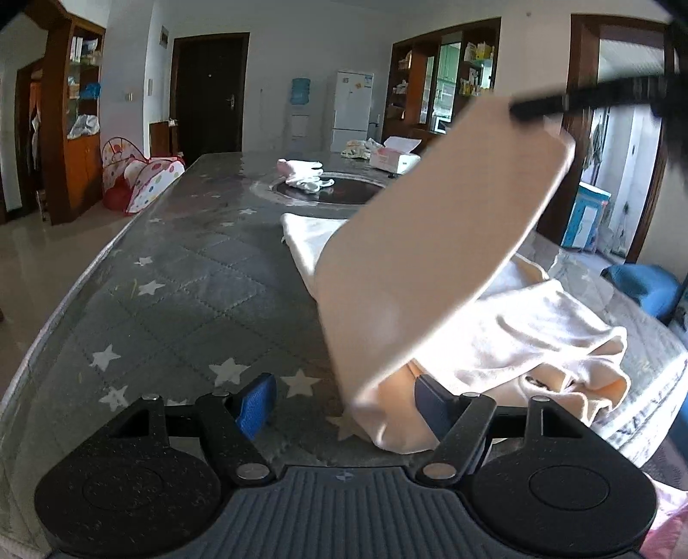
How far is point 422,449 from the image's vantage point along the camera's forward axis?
0.139 metres

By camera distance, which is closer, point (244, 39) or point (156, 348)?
point (156, 348)

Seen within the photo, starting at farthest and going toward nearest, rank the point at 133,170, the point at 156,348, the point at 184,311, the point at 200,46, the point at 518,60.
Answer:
the point at 200,46
the point at 133,170
the point at 518,60
the point at 184,311
the point at 156,348

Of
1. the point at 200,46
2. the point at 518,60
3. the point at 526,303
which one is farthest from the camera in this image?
the point at 200,46

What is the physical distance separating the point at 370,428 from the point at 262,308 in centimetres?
13.2

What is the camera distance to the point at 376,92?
380.6 centimetres

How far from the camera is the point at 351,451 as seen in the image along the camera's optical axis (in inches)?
5.63

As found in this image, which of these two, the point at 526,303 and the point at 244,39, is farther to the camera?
the point at 244,39

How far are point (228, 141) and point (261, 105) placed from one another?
67.3 centimetres

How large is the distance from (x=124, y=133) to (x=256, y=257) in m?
3.704

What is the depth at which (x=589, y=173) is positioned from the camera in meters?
2.598

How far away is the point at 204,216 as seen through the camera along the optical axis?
0.399 m

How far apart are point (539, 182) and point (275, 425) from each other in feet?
0.595

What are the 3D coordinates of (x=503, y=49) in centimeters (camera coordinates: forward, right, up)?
(181.7, 133.6, 214.7)

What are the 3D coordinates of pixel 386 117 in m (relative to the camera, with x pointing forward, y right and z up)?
(4.052, 0.584, 2.669)

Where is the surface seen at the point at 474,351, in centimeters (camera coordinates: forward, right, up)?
(19.8, 8.4, -3.3)

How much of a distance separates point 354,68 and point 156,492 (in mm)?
4775

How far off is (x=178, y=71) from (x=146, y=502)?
4.876 m

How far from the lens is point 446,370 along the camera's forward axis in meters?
0.175

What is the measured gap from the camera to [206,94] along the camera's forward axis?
3357mm

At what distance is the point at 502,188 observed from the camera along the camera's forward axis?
14.2 cm

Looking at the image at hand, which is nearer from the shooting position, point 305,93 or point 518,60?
point 518,60

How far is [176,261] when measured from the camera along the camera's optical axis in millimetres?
288
